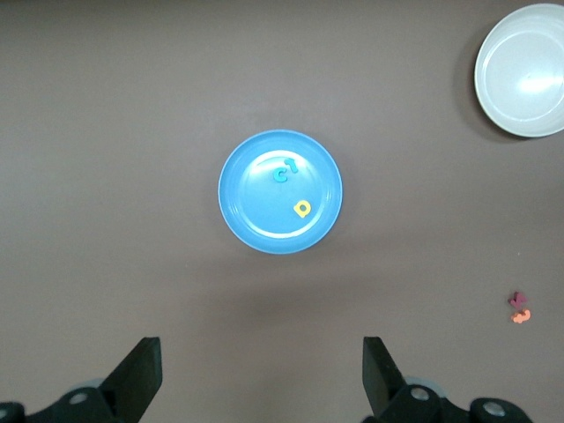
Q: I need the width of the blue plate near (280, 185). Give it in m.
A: roughly 0.198 meters
